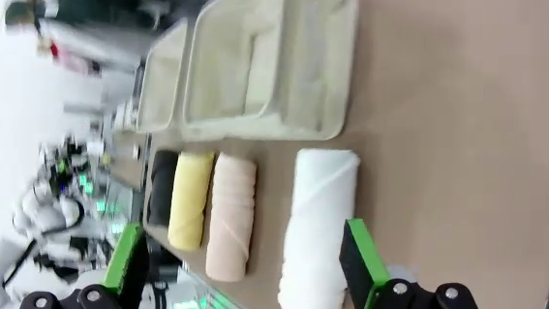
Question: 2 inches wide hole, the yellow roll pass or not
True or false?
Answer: false

